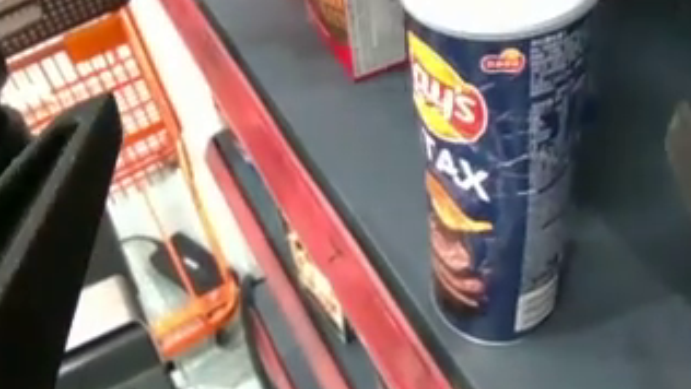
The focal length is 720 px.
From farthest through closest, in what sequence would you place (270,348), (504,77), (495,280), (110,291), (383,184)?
(270,348) → (110,291) → (383,184) → (495,280) → (504,77)

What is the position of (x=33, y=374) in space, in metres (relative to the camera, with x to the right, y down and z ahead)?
(-0.039, 0.022, 0.091)

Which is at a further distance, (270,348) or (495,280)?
(270,348)

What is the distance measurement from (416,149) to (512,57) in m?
0.234

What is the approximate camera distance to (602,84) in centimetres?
47.7

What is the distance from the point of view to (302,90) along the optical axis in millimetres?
517

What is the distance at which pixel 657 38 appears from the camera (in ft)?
1.642

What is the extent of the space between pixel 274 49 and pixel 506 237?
0.315 metres

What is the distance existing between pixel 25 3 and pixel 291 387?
810 mm

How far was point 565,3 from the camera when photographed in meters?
0.217

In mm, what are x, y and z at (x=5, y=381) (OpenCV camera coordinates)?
(-39, 21, 84)

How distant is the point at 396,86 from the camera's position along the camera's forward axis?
501 millimetres

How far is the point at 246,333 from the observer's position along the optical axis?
144.6cm

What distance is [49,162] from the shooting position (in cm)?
10.4

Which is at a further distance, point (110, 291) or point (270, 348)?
point (270, 348)

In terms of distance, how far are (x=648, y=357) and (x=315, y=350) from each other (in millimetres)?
625

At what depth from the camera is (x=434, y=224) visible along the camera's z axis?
0.339m

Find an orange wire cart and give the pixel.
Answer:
(95, 77)
